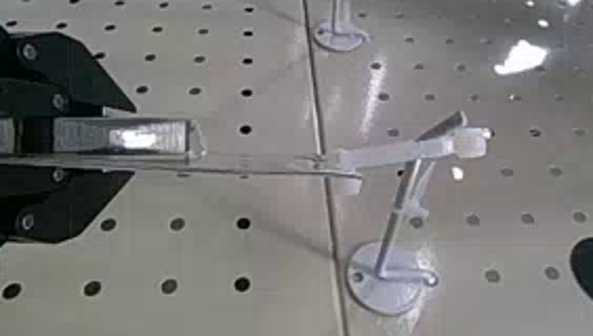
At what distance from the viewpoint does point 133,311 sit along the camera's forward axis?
0.589 ft

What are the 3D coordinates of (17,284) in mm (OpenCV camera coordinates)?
(-107, 45, 183)

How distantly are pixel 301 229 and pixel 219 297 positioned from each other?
0.046 m

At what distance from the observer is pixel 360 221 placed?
0.212 m

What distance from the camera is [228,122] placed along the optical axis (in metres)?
0.245

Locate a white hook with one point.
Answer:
(425, 154)

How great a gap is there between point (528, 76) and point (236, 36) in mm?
196

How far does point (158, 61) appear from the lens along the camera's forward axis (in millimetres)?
272

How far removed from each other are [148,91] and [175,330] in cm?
13.6

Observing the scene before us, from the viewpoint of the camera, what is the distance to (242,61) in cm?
28.1

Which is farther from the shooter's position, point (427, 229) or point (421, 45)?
point (421, 45)

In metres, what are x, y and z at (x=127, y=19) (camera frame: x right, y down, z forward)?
(-0.110, -0.097, 0.296)

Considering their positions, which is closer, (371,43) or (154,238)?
(154,238)

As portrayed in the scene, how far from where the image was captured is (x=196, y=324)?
0.178 m

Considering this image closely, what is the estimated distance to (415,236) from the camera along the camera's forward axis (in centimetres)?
21.0

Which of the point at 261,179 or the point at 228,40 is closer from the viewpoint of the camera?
the point at 261,179

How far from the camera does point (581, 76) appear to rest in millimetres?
297

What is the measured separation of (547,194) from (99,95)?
21.5cm
